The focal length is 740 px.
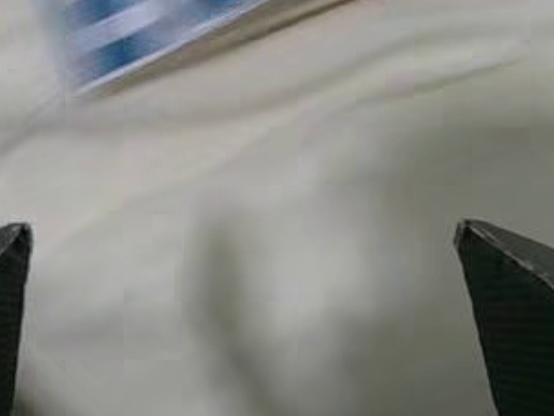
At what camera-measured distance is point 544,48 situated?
18.8 centimetres

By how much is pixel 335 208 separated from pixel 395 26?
0.159 ft

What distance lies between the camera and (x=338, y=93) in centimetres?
18.8

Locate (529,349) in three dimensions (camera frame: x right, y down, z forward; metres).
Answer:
(0.031, 0.017, 0.098)

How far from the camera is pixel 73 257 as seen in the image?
0.635 feet

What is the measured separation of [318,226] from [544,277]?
0.318 ft

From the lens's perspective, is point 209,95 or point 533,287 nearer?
point 533,287

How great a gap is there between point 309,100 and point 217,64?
25 mm

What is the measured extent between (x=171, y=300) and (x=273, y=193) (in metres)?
0.039

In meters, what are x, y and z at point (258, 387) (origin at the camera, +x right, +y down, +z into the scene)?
(-0.005, 0.047, 0.199)

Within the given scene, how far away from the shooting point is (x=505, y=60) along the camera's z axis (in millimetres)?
188

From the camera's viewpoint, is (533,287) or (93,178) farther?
(93,178)

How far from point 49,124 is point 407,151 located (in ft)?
0.303

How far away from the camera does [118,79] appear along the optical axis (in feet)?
0.612

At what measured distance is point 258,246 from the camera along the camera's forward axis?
0.624ft

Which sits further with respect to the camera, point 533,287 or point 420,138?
point 420,138

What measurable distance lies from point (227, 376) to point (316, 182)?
2.24 inches

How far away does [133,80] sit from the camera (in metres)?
0.187

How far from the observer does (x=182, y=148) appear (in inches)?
7.45

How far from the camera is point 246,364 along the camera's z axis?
19.6 cm

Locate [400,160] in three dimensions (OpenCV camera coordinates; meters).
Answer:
(0.030, -0.012, 0.187)
